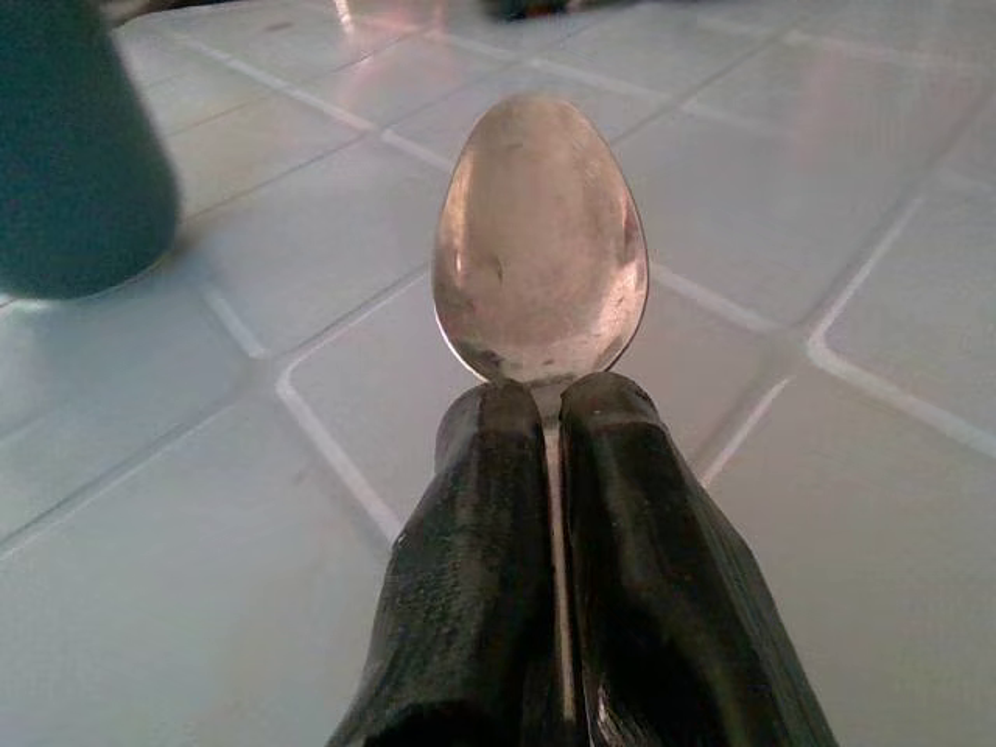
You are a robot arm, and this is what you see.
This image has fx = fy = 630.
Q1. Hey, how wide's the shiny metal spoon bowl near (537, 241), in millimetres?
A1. 41

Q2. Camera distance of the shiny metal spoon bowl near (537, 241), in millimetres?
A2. 121

